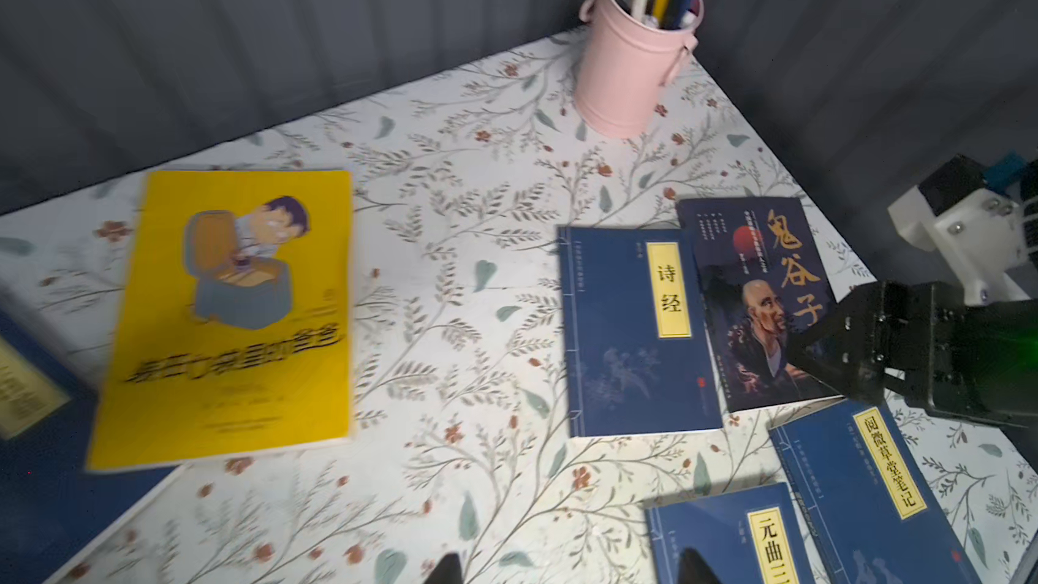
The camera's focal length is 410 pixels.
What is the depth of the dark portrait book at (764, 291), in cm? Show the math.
True size ~ 20.8 cm
Edges: (740, 198), (793, 401)
Apparent size = sqrt((793 - 740)**2 + (401 - 198)**2) = 210 px
Depth = focal length * true size / apparent size = 410 * 20.8 / 210 = 40.6 cm
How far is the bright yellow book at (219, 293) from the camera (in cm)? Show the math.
True size ~ 20.9 cm
Edges: (219, 455), (220, 171)
Apparent size = sqrt((220 - 219)**2 + (455 - 171)**2) = 284 px
Depth = focal length * true size / apparent size = 410 * 20.9 / 284 = 30.2 cm
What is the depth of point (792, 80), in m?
0.476
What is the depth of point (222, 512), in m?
0.273
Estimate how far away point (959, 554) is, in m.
0.367
